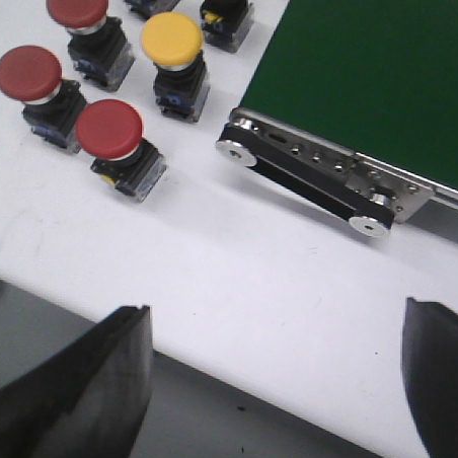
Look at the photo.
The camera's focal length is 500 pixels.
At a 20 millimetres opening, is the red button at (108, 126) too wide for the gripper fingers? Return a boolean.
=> true
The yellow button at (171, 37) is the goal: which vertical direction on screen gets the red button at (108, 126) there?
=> up
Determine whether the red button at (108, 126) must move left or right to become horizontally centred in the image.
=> right
